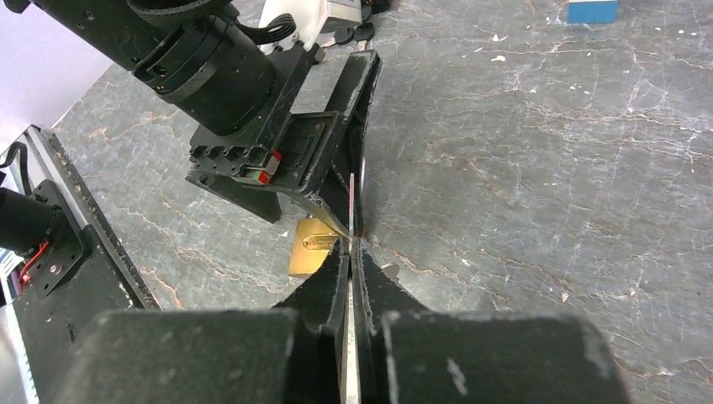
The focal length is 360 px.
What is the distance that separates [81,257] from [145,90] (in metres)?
0.259

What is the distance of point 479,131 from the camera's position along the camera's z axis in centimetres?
27.9

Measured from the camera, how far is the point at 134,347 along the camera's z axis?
3.2 cm

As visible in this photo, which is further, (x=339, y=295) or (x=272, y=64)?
(x=272, y=64)

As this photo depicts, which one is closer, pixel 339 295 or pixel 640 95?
pixel 339 295

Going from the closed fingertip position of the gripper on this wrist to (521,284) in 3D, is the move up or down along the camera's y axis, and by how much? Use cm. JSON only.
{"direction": "down", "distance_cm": 3.3}

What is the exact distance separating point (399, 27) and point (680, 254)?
0.985 feet

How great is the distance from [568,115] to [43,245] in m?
0.550

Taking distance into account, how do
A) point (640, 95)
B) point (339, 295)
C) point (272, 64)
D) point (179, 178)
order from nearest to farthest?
point (339, 295), point (272, 64), point (640, 95), point (179, 178)

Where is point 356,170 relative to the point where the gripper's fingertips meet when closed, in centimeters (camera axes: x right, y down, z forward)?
(0.2, -3.9, 8.8)

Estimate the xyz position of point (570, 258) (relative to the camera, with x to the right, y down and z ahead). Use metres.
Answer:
(0.130, 0.033, 0.217)

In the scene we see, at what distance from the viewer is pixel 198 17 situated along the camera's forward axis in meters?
0.163

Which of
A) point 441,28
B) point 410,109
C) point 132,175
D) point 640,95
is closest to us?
point 640,95

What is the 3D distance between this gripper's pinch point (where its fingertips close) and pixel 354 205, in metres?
0.094

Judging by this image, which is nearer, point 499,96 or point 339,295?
point 339,295

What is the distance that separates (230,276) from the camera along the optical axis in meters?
0.312

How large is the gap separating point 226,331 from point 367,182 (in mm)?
269

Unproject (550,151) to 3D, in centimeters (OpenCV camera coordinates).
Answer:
(13.6, -3.6, 25.1)

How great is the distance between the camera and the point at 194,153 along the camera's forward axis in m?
0.230

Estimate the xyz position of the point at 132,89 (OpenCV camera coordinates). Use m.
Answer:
(-0.336, -0.172, 0.544)

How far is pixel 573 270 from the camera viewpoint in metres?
0.213

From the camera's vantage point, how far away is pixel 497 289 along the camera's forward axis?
0.225m

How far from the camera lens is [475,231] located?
0.810 ft

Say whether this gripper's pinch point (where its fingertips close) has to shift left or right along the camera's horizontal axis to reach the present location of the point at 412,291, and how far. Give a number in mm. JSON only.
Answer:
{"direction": "right", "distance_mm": 40}

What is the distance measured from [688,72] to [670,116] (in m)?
0.037

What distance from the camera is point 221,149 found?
21.6cm

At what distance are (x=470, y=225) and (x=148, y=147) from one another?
40.4 cm
